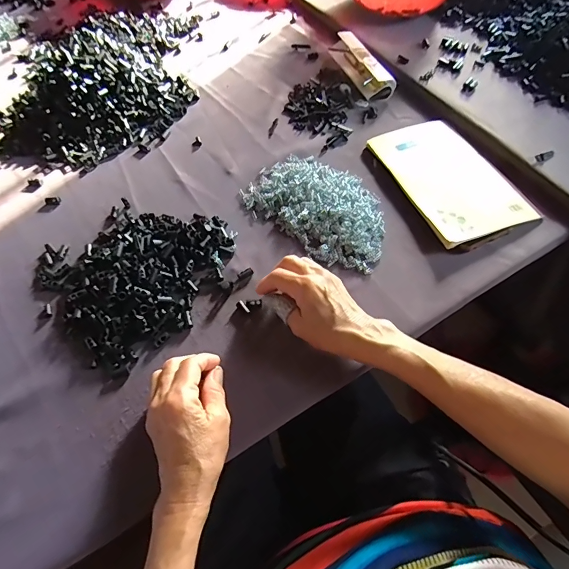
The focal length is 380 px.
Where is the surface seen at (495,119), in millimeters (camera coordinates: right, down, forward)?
(308, -241, 551)

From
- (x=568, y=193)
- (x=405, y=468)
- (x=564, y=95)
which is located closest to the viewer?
(x=405, y=468)

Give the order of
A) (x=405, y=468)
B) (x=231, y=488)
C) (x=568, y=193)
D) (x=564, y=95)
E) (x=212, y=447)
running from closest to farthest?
(x=212, y=447)
(x=405, y=468)
(x=231, y=488)
(x=568, y=193)
(x=564, y=95)

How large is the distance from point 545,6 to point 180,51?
0.70m

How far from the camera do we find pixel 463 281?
435mm

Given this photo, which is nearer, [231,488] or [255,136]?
[231,488]

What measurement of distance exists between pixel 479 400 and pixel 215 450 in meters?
0.23

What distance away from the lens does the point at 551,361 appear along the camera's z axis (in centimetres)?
71.6

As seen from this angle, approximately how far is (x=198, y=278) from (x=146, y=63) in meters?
0.45

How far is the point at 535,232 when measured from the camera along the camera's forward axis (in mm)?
469

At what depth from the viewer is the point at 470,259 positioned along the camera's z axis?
0.45 meters

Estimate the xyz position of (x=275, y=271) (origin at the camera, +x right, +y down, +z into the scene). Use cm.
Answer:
(-0.9, -1.2, 37.5)

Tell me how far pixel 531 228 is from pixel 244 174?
38.0 centimetres

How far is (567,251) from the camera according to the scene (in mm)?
625

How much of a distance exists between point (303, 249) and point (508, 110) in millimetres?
393

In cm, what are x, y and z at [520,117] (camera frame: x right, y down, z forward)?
(34.7, -24.7, 55.7)

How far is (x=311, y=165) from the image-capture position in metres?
0.52

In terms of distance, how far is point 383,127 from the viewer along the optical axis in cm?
59.5

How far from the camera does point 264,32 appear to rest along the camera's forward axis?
74.5cm

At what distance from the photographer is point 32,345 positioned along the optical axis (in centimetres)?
41.0

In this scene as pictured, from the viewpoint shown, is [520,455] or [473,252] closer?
[520,455]

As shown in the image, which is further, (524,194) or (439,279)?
(524,194)

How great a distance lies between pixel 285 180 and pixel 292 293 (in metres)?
0.21
